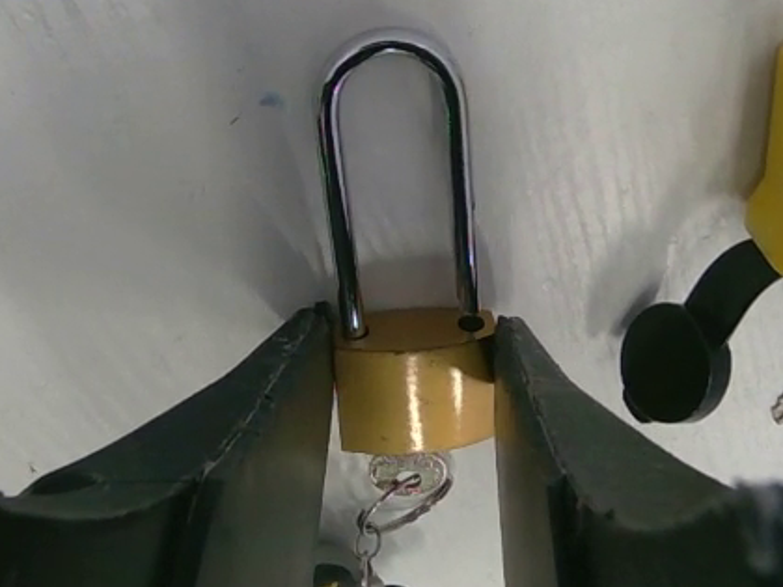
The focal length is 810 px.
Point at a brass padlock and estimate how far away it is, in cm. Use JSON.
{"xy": [412, 375], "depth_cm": 13.9}
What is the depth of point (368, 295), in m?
0.148
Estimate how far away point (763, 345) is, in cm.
17.1
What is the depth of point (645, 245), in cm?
15.1
